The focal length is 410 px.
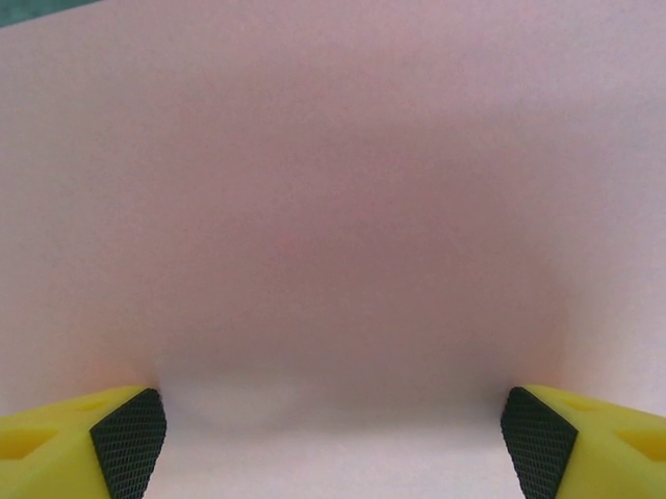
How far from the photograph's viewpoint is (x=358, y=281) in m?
0.084

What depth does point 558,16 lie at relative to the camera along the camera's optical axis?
7.1cm

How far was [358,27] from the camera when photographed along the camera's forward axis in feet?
0.232

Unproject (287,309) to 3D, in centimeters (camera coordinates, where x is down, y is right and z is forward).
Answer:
(1.2, -0.8, 8.5)

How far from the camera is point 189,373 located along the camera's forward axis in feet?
0.293

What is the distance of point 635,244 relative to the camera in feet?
0.269

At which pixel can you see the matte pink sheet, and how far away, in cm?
(333,208), 8.0 cm

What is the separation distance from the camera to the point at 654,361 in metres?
0.089

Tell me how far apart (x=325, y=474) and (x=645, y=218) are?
89mm

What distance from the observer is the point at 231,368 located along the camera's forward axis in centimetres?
8.9

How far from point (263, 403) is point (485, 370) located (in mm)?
50

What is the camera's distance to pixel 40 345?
87 millimetres

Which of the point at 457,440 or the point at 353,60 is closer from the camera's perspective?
the point at 353,60

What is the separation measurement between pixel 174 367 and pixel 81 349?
20 millimetres

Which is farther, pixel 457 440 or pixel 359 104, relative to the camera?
pixel 457 440

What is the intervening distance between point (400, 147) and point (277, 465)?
0.254 ft

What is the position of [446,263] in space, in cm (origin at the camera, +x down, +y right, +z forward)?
(0.3, 2.4, 8.3)
